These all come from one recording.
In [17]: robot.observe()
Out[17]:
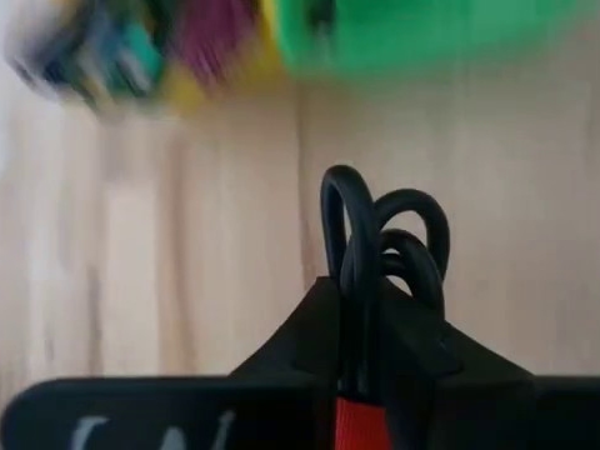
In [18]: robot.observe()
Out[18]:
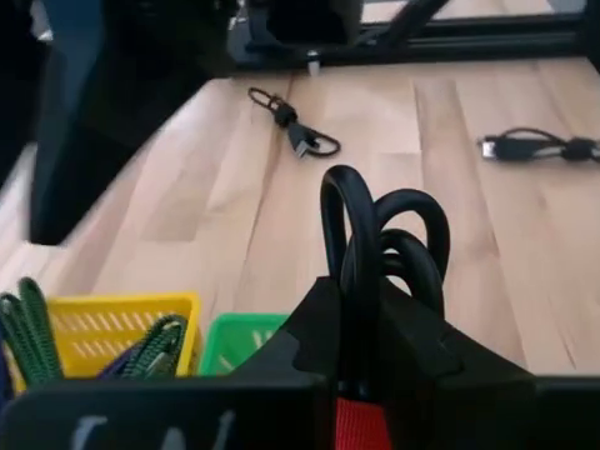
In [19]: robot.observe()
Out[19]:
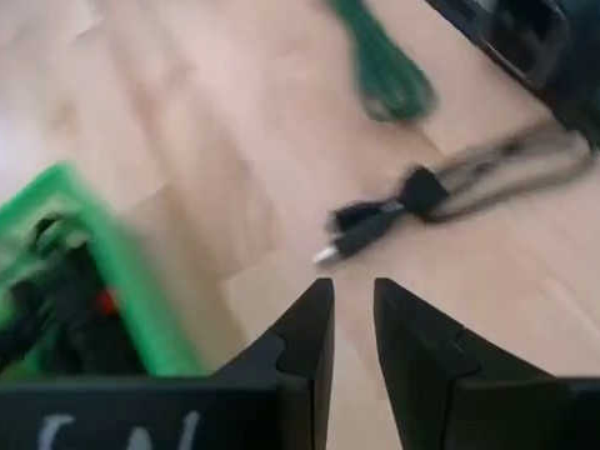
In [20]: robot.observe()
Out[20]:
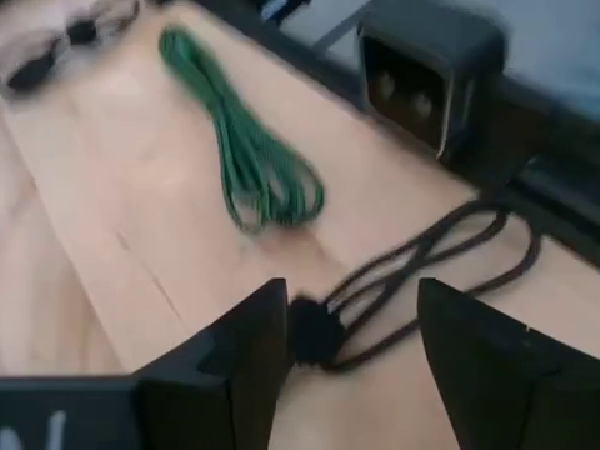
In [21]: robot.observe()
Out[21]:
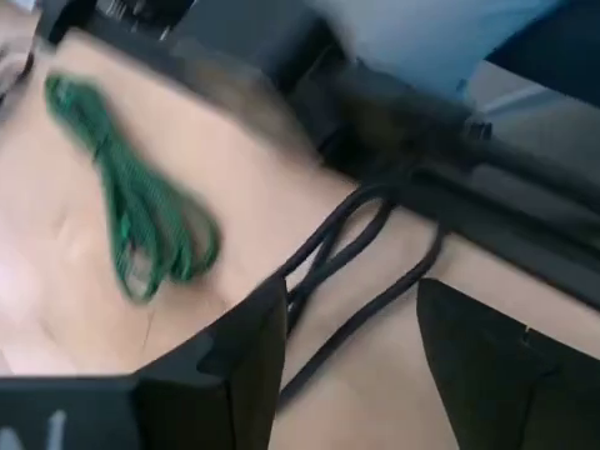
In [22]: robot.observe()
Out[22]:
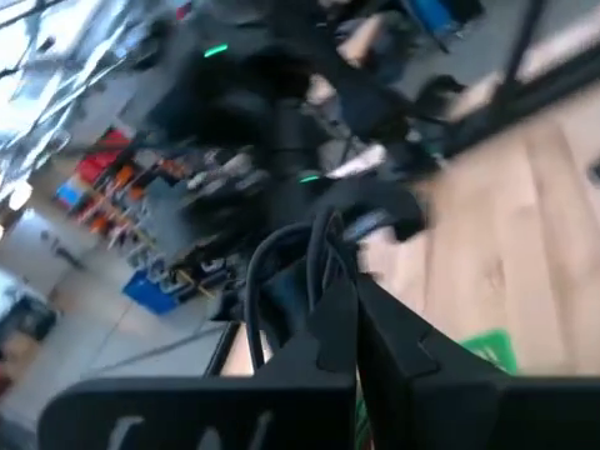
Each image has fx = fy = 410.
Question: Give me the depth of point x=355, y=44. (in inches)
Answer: about 80.0 inches

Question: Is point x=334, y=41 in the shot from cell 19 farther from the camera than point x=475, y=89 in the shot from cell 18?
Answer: nope

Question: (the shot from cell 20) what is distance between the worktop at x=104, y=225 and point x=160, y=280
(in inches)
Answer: about 2.1 inches

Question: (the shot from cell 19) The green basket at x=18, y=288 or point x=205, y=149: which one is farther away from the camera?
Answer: point x=205, y=149

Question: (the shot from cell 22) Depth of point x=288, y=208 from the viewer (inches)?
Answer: about 9.4 inches

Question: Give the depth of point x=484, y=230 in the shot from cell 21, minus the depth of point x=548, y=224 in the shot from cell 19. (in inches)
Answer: -3.0 inches

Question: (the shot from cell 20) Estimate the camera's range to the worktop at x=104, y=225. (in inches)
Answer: about 8.3 inches

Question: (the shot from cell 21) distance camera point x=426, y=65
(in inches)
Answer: about 3.7 inches

